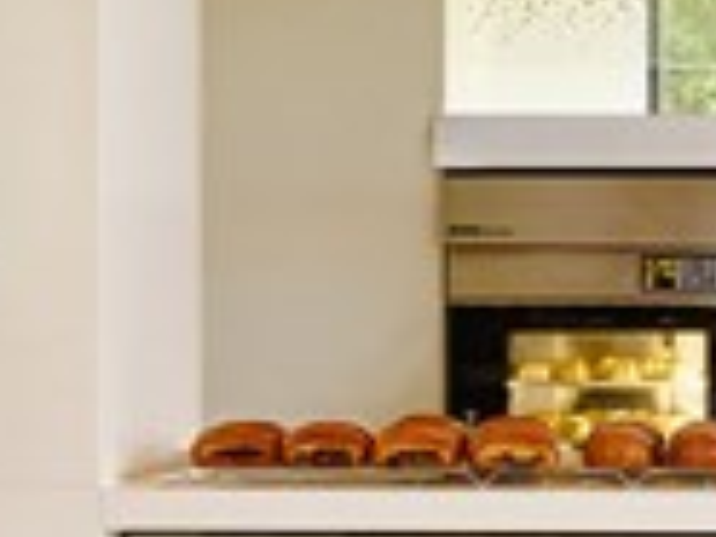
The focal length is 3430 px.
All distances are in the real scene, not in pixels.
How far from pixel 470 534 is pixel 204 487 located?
0.38 meters

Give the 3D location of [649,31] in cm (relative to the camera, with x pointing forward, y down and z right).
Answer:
(896, -62, 76)

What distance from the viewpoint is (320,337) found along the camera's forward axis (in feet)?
24.6

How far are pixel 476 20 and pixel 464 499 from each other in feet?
10.0

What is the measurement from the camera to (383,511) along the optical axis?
15.5 ft

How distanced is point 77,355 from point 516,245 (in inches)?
116

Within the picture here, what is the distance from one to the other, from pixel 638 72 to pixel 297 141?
4.64 ft

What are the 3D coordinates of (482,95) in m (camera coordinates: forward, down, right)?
(7.99, -0.40, 0.29)

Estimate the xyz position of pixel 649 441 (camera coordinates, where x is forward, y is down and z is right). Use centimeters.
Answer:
(505, 26, 43)

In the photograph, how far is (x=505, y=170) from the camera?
25.0 feet

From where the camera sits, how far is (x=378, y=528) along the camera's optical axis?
15.6ft

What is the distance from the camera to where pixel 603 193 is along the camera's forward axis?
7813 millimetres

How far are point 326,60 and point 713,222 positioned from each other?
989mm

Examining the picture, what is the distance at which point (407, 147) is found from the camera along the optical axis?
7529mm

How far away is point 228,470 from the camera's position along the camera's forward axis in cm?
506

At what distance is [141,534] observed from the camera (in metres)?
4.87

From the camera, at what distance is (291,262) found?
7514 mm
